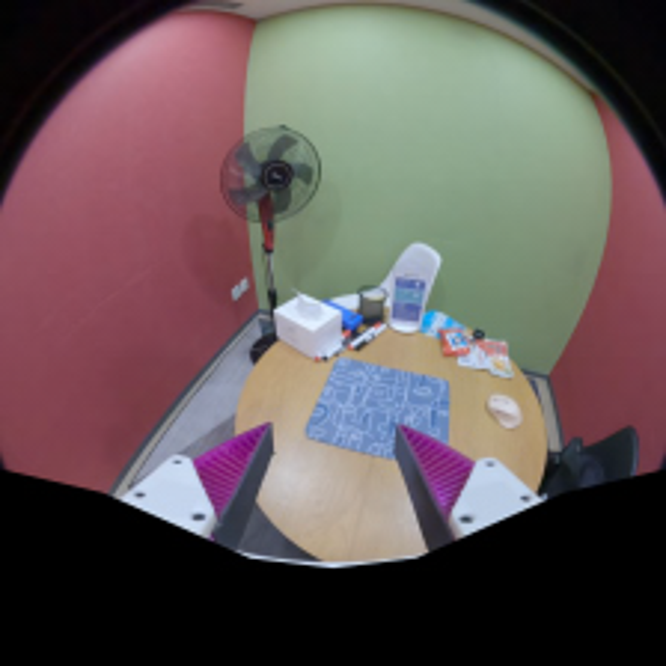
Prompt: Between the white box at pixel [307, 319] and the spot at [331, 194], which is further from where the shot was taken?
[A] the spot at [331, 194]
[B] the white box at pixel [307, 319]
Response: A

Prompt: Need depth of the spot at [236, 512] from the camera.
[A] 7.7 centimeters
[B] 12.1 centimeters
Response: A

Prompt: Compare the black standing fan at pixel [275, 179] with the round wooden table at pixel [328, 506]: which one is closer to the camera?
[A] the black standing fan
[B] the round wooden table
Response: B

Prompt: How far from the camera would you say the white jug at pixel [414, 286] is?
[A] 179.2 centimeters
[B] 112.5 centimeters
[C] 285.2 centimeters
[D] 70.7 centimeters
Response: D

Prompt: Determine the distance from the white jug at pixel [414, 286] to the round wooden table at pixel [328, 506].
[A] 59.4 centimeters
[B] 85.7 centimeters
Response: A

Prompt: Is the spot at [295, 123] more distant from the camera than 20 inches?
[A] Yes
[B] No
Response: A

